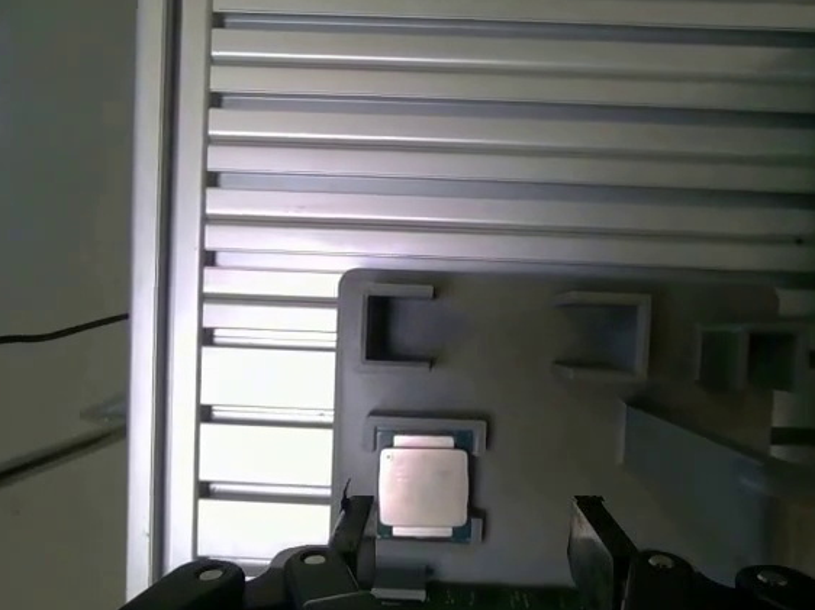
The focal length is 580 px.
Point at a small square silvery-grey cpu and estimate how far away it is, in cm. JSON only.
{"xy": [422, 481], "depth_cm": 26.9}
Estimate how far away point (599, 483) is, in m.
0.284
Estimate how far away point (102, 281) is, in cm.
111.4
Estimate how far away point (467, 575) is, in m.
0.287
